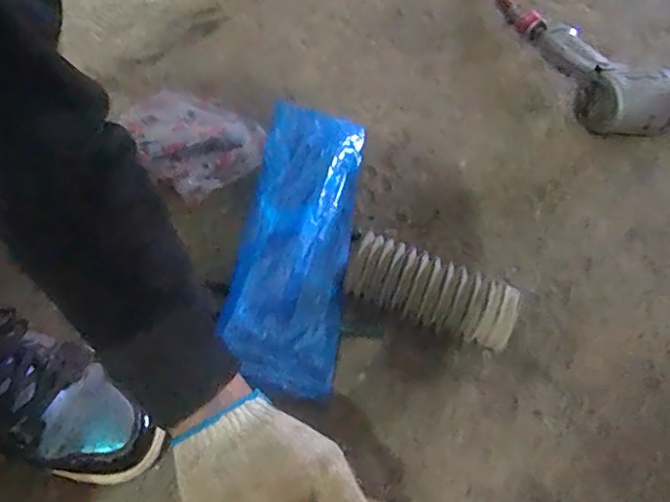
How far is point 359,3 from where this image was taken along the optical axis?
2.754 ft

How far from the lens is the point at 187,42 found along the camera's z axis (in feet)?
2.52

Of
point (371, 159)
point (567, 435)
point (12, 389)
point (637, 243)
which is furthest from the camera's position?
point (371, 159)

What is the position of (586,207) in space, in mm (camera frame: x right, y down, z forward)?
(265, -46, 604)

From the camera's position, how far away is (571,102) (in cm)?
67.6

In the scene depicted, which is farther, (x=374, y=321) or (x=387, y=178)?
(x=387, y=178)

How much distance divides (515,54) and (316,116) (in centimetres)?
30.1

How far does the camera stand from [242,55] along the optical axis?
757 millimetres

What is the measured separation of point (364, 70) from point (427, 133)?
0.14m

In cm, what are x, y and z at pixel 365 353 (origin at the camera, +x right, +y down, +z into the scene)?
(2.7, 9.1, 49.2)

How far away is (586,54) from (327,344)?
490 millimetres

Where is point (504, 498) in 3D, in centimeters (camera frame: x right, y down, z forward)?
(12.8, 18.8, 42.8)

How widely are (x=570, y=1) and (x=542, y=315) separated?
1.801 feet

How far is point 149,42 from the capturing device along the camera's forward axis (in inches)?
29.87

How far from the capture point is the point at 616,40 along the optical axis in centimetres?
76.1

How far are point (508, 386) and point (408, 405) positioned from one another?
0.288 ft

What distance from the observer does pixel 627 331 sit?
52.3 cm

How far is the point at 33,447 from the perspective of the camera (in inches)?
15.22

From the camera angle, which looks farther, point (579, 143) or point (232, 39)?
point (232, 39)

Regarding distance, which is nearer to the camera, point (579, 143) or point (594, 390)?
point (594, 390)

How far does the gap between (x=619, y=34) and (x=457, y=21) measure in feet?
0.69

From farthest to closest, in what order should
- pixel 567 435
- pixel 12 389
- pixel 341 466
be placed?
pixel 567 435 → pixel 12 389 → pixel 341 466

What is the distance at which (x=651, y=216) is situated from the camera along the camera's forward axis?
1.966 feet
